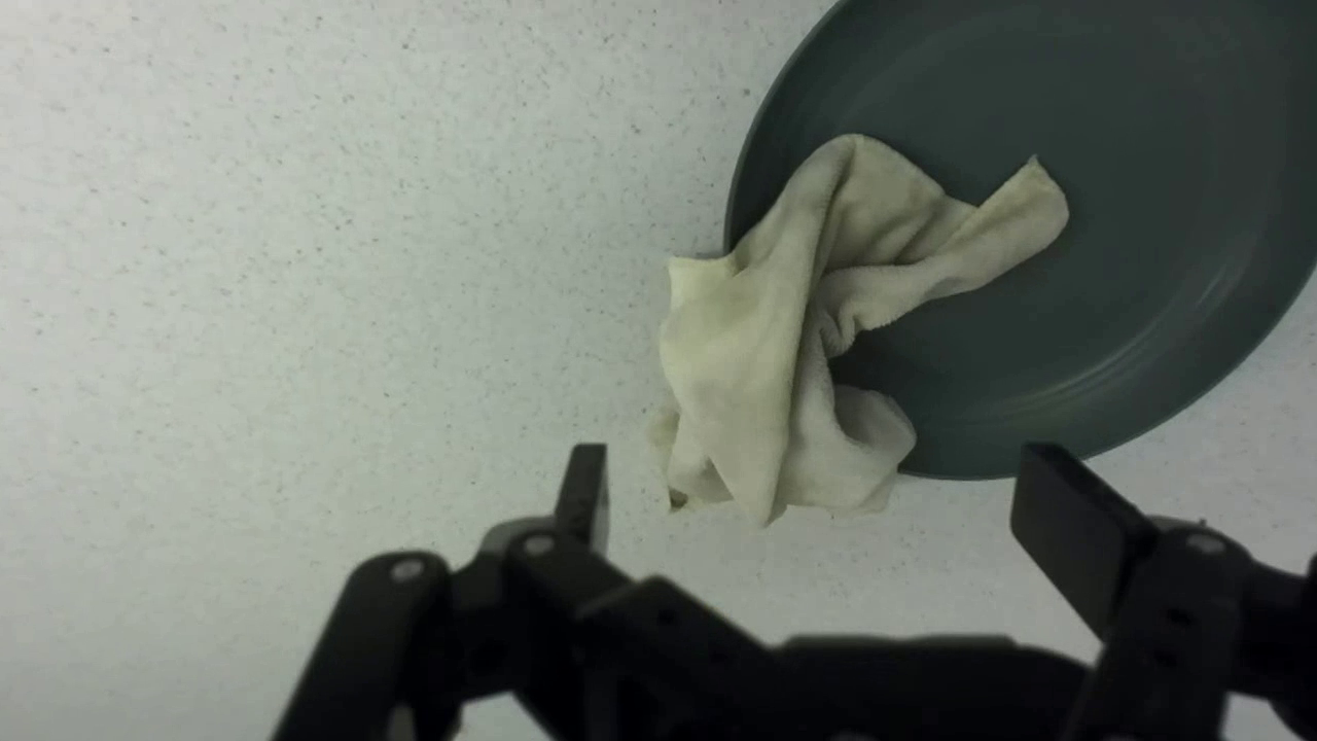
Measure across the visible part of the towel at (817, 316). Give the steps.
Physical span ≈ 18.8 cm
Edge pixels: (695, 501), (917, 168)
Span in pixels = √((917 - 695)² + (501 - 168)²) = 400 px
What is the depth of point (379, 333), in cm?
37.4
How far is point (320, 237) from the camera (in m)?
0.349
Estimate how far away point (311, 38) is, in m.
0.308
